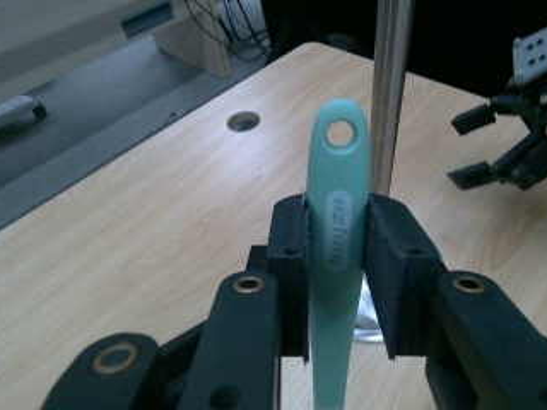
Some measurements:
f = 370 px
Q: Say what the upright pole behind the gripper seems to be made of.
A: It seems to be made of shiny metal.
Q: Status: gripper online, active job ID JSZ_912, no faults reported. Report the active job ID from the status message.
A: JSZ_912
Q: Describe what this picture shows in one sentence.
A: A black robotic gripper holds a mint-green handle with a hole at its end above a light wood-grain table, with a metal pole behind it and part of another gripper at the right.
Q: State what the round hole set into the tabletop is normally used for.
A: Passing cables through the desk.
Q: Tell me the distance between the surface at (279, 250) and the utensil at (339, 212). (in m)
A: roughly 0.031 metres
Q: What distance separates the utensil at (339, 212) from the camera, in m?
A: roughly 0.104 metres
